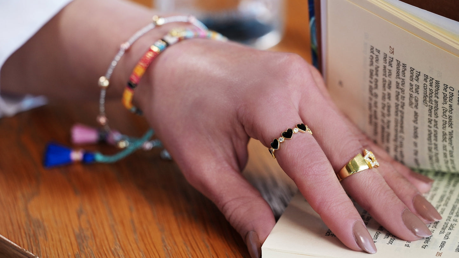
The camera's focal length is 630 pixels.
| estimated width of the tassel charm at (65,155) | 1.0 centimeters |
| the teal cord at (125,151) length estimate | 3.5 centimeters |
| the tassel charm at (65,155) maximum length | 2.6 centimeters |
| max dimension of the pink tassel at (93,135) | 2.8 centimeters |
| physical length of the wide gold band ring at (358,165) | 1.8 centimeters |
| the pink tassel at (93,135) width across | 0.9 centimeters |
| measured distance the pink tassel at (93,135) to the tassel charm at (65,155) | 2.5 centimeters |
| closer to viewer the tassel charm at (65,155) vs the wide gold band ring at (358,165) | the wide gold band ring |
